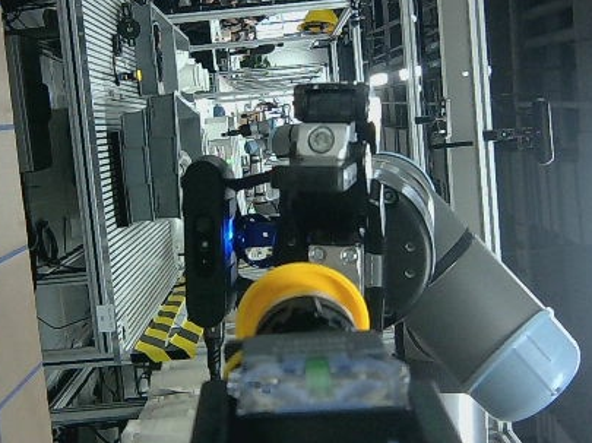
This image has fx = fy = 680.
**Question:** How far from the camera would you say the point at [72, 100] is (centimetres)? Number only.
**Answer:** 187

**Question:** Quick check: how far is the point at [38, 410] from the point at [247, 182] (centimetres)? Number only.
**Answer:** 122

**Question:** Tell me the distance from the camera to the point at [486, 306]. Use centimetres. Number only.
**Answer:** 43

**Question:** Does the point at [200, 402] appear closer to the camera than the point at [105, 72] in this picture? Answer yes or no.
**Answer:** Yes

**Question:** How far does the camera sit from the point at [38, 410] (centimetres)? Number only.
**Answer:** 136

